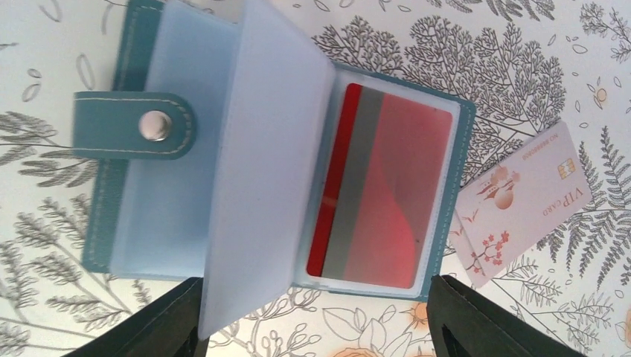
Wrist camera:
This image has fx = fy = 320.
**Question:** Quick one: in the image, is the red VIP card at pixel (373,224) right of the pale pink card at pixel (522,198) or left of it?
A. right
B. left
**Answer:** B

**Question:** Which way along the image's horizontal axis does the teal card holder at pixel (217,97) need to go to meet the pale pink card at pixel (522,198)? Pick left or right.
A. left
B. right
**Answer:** B

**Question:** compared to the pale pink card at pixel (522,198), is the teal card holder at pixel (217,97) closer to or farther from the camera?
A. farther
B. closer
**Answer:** B

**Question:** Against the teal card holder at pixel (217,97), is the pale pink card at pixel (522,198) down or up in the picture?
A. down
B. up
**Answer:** A

